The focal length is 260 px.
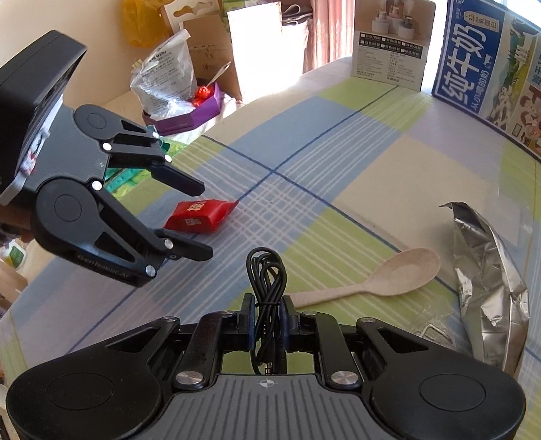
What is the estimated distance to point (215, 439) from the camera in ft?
0.115

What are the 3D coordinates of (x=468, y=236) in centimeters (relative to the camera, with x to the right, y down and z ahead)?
(15.4, 1.0, 16.4)

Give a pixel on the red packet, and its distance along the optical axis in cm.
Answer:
(211,214), 21.3 cm

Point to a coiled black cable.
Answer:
[267, 273]

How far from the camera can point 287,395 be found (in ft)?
0.160

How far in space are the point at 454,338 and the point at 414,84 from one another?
40.8 cm

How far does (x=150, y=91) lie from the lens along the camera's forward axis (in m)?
0.817

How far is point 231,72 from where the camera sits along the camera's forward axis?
0.893 metres

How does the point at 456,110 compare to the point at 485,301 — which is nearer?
the point at 485,301

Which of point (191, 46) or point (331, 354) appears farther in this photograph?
point (191, 46)

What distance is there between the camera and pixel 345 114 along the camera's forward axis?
33.1cm

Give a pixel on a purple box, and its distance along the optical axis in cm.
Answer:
(196, 112), 80.4 cm

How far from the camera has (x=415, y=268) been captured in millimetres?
181

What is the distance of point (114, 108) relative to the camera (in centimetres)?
109.0

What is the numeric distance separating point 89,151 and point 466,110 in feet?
1.681

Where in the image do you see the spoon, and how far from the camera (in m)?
(402, 273), 0.186 m

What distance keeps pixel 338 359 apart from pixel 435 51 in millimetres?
484

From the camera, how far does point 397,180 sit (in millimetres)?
252

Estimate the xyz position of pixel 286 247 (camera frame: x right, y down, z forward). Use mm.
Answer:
(13, 23, 215)

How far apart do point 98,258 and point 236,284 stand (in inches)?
4.27

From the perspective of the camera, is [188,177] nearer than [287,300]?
No
